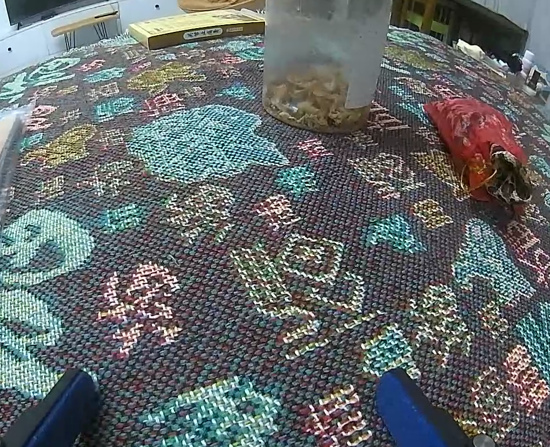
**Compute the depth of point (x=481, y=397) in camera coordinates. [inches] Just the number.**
4.1

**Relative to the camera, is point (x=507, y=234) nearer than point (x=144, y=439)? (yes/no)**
no

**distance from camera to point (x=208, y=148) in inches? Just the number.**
7.8

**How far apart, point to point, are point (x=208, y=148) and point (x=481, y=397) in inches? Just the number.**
7.6

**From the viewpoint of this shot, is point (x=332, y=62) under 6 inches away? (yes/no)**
no

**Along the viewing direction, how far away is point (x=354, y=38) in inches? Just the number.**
7.0

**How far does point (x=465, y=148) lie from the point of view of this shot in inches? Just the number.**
7.6

